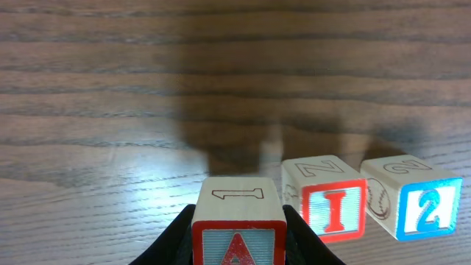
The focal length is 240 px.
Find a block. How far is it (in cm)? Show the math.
Position in the image: (239, 220)
Opposite edges: (192, 221), (285, 221)
Span in pixels = 285 - 192 = 93 px
Real span ≈ 2.9 cm
Depth = focal length × real span / span in pixels = 240 × 2.9 / 93 = 7.5 cm
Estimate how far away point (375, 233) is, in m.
0.145
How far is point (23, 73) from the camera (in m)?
0.105
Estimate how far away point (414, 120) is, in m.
0.129
